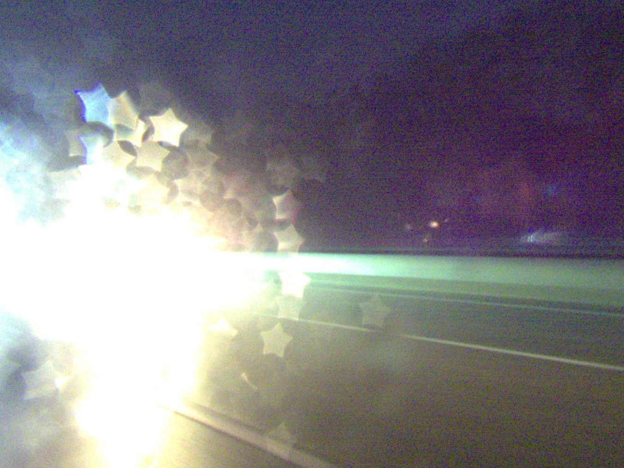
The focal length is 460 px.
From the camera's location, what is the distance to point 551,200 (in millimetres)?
37698

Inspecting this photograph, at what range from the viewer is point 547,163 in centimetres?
3770

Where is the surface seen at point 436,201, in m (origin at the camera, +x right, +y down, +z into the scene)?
(12.12, -3.06, 44.47)

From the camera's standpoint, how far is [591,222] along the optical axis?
34.8 metres

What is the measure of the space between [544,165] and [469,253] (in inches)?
1147

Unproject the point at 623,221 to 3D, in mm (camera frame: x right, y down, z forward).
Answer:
(22338, -833, 33015)

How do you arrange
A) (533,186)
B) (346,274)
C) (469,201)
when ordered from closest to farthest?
(346,274)
(533,186)
(469,201)

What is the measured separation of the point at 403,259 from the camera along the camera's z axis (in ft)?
42.0

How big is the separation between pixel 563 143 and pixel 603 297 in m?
39.3

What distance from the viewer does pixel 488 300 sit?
36.0 feet

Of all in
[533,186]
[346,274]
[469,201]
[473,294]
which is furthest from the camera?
[469,201]

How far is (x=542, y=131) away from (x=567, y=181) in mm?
15347

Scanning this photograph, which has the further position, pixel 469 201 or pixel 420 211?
pixel 420 211

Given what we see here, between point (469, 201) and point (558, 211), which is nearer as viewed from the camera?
point (558, 211)

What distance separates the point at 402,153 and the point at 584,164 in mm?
29037

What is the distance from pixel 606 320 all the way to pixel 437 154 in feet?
180

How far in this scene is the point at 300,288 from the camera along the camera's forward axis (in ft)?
44.3

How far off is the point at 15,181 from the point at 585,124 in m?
55.5

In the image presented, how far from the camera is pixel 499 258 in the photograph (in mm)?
11062

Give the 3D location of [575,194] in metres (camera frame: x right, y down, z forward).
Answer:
(22.25, -3.20, 38.77)

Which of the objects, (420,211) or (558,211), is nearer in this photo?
(558,211)

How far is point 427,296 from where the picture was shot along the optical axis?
39.3 ft

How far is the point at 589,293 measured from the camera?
969cm
